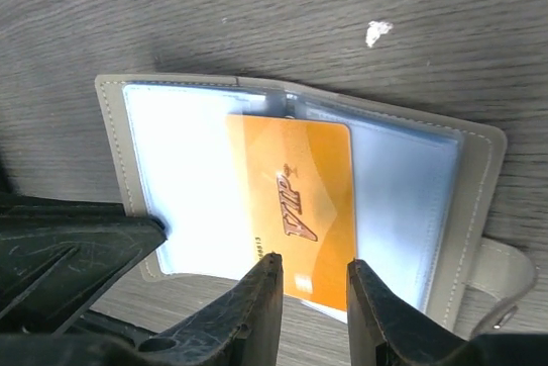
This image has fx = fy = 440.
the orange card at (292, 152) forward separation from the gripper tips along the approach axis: 1.6 inches
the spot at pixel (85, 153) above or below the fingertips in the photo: above
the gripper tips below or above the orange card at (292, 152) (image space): below
